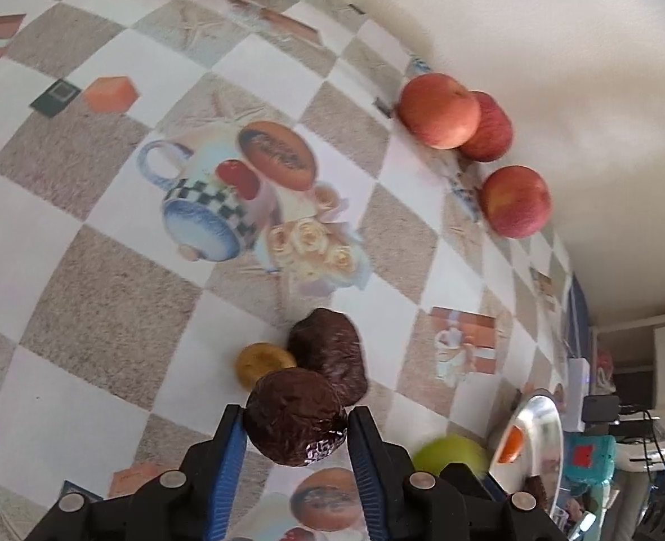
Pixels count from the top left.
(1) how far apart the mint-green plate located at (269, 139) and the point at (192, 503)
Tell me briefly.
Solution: I can't find the mint-green plate in this picture.
(2) Of the two, the wrinkled brown fruit located at (294, 415) and the point at (486, 106), which is closest to the camera? Tell me briefly.
Solution: Pretty sure it's the wrinkled brown fruit located at (294, 415).
(3) Where along the depth axis is the point at (307, 414), counting from the camera? Tell me briefly.
Solution: The depth is 105 mm.
